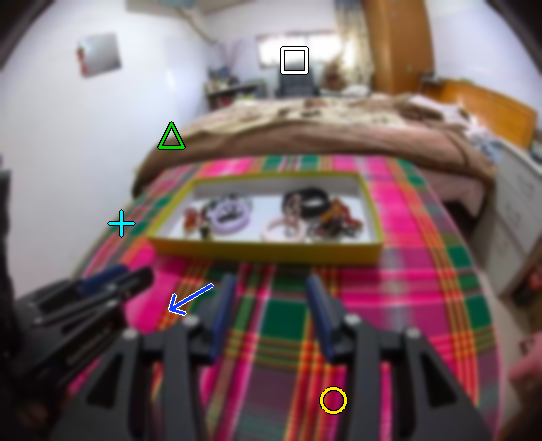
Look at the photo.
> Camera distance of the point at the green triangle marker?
0.922 meters
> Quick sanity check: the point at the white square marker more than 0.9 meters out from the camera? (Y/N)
Y
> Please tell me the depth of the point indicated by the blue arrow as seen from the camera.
0.192 meters
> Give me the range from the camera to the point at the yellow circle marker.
0.110 meters
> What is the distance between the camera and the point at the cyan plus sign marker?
0.337 meters
